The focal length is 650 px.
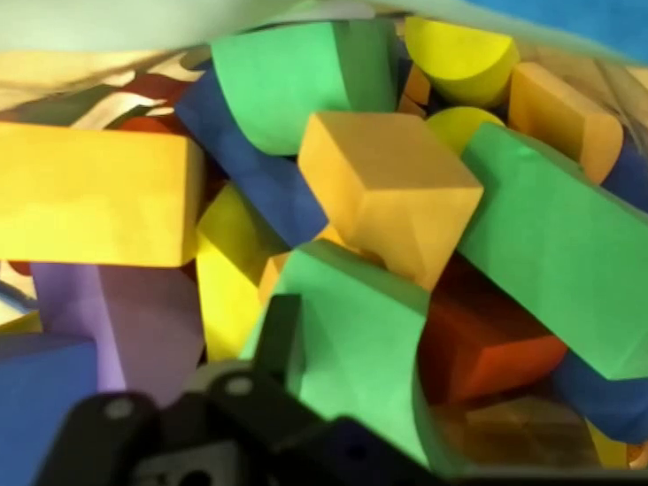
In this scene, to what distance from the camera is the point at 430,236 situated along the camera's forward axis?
176 mm

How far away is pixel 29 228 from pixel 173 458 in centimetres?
10.7

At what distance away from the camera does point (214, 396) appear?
109 millimetres

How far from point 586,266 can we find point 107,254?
0.441 ft

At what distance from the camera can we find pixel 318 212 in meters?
0.231

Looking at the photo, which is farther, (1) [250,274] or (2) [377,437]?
(1) [250,274]

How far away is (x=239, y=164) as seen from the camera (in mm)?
237

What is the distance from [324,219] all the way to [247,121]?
0.043 metres

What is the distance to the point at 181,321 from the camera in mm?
249

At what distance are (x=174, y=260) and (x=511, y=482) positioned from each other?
12.8cm

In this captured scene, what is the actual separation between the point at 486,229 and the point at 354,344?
2.38 inches

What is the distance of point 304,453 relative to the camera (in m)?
0.089

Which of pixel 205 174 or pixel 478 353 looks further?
pixel 205 174

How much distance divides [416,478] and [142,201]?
0.436ft

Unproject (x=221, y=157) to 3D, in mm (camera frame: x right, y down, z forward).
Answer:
(-37, -31, 237)

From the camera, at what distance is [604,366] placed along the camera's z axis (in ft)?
0.535

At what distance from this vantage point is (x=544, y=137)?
22.5 centimetres

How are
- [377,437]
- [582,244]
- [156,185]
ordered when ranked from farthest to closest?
[156,185] → [582,244] → [377,437]

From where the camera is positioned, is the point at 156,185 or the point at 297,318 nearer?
the point at 297,318

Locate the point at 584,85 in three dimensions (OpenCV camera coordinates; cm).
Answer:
(9.1, -5.5, 22.3)

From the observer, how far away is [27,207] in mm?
189

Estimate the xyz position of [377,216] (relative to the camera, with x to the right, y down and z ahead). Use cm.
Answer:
(1.4, -0.7, 16.9)

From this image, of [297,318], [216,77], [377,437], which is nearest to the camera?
[377,437]
